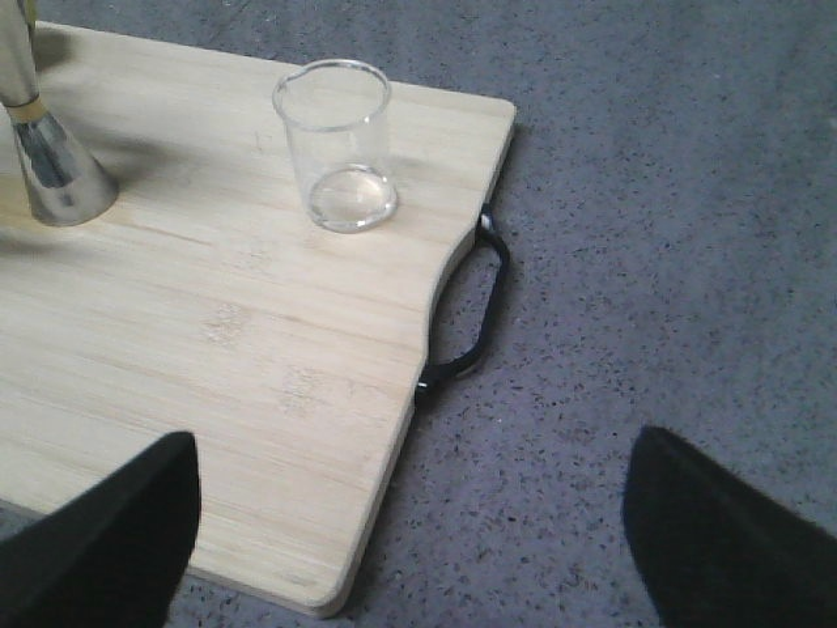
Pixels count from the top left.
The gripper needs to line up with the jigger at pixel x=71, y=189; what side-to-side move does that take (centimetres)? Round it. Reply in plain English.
The lateral move that lines the hand up with the jigger at pixel x=71, y=189 is 16 cm to the left.
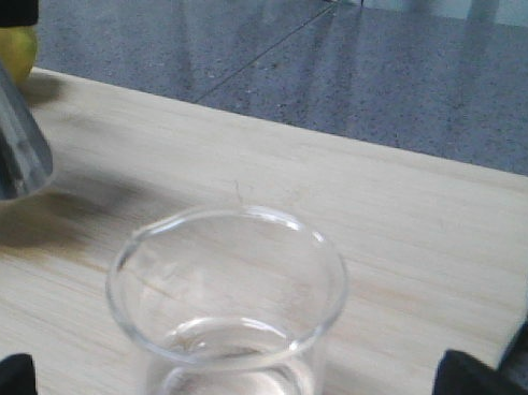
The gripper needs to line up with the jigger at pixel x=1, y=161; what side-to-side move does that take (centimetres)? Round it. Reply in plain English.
The lateral move that lines the hand up with the jigger at pixel x=1, y=161 is 9 cm to the left.
